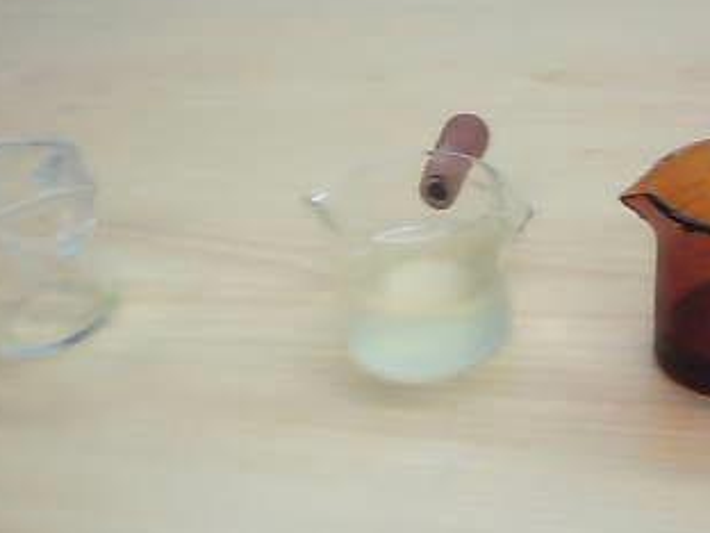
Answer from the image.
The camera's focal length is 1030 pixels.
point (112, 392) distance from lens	35.9 centimeters
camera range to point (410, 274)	32.9 centimeters
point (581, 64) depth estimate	53.1 centimeters
